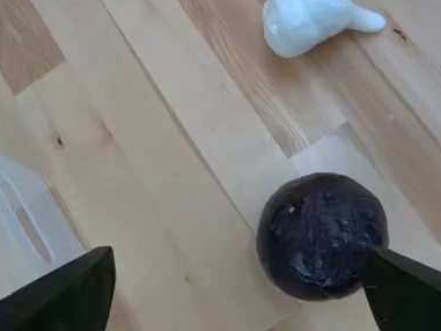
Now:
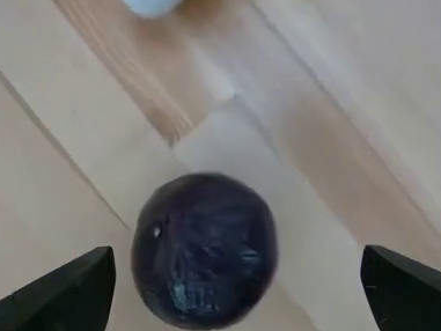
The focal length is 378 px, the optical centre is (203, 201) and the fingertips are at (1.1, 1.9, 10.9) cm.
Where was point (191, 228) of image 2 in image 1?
[324, 207]
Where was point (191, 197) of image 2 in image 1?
[322, 185]
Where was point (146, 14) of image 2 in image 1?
[284, 55]
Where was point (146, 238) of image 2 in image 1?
[280, 216]
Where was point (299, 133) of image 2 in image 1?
[399, 158]
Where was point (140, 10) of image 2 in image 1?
[280, 52]
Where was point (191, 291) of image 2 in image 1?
[320, 260]
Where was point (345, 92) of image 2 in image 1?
out of view
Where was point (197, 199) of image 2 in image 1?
[328, 187]
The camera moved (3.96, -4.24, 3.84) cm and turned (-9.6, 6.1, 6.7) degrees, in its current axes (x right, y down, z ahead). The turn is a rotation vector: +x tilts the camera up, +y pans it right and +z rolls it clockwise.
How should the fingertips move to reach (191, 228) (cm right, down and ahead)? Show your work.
Match in image 1: (324, 207)
Lens distortion: small
Corrected for the turn = (324, 207) rotated by (9.6, -6.1, -6.7) degrees = (279, 132)
Shift in y = 132 - 228 = -96 px
Pixels from centre = 132 - 201 = -69 px
Depth = (focal length · move down - pixels from centre · move ahead) / shift = (378 · (-4.24) - (-69) · 3.84) / (-96) = (-1602.72 - (-264.96)) / (-96) = -1337.76 / (-96) = 13.9 cm
Right of the camera = (x - centre x) · depth / focal length = (191 - 203) · 13.9 / 378 = -0.4 cm
Down from the camera = (y - centre y) · depth / focal length = (228 - 201) · 13.9 / 378 = 1.0 cm
Offset = (right, down, depth) - fingertips = (-0.4, 1.0, 13.9) - (1.1, 1.9, 10.9) = (-1.5, -0.9, 3.0) cm
Would closing now pinch that exact spot? no
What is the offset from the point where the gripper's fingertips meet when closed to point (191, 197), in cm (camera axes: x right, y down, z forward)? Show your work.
Match in image 1: (322, 185)
Lens distortion: small
Corrected for the turn = (322, 185) rotated by (9.6, -6.1, -6.7) degrees = (275, 110)
Shift in y = 110 - 197 = -87 px
Pixels from centre = 110 - 201 = -91 px
Depth = (focal length · move down - pixels from centre · move ahead) / shift = (378 · (-4.24) - (-91) · 3.84) / (-87) = (-1602.72 - (-349.44)) / (-87) = -1253.28 / (-87) = 14.4 cm
Right of the camera = (x - centre x) · depth / focal length = (191 - 203) · 14.4 / 378 = -0.5 cm
Down from the camera = (y - centre y) · depth / focal length = (197 - 201) · 14.4 / 378 = -0.2 cm
Offset = (right, down, depth) - fingertips = (-0.5, -0.2, 14.4) - (1.1, 1.9, 10.9) = (-1.6, -2.1, 3.5) cm
Would closing now pinch that exact spot? no
